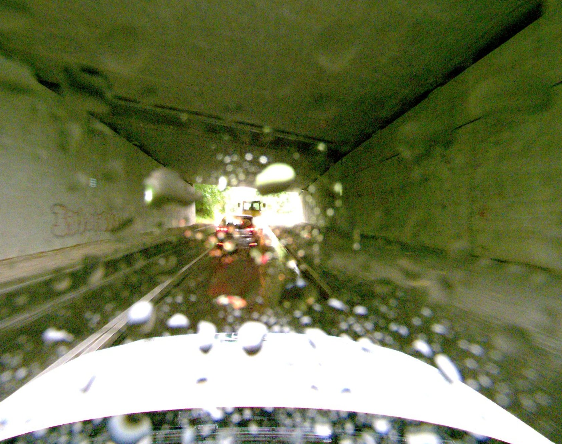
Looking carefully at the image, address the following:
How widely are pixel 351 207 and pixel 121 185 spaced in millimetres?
14597

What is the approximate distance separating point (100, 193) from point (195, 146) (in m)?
8.30

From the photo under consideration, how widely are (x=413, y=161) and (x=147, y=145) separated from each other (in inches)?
647

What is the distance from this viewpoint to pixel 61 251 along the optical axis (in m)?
11.1

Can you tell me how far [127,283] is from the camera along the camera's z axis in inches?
264

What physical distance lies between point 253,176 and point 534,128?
27556 millimetres

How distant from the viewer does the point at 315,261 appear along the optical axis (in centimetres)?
948

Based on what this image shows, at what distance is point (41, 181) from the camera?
34.6ft

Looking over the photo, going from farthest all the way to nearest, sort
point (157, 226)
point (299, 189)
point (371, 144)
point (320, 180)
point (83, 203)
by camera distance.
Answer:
point (299, 189) > point (320, 180) > point (157, 226) > point (371, 144) > point (83, 203)

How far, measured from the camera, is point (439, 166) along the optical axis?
11854 mm

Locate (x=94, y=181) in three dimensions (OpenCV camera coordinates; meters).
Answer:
(-8.93, -1.92, 14.23)

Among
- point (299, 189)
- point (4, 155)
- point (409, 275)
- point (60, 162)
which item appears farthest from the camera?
point (299, 189)

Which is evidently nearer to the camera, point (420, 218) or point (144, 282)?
point (144, 282)

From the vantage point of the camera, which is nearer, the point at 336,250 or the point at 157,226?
the point at 336,250

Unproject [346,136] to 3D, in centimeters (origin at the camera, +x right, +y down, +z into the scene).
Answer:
(372, -505, 1986)

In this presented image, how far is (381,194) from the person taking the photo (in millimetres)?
17079

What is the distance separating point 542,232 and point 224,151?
1888 cm

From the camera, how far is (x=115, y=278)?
7.28 metres

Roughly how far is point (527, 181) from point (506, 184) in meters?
0.64

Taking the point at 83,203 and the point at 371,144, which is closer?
the point at 83,203

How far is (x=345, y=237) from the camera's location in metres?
18.2

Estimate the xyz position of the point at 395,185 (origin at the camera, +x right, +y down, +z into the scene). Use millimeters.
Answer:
(4976, -1652, 15310)

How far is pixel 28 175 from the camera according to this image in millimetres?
9836
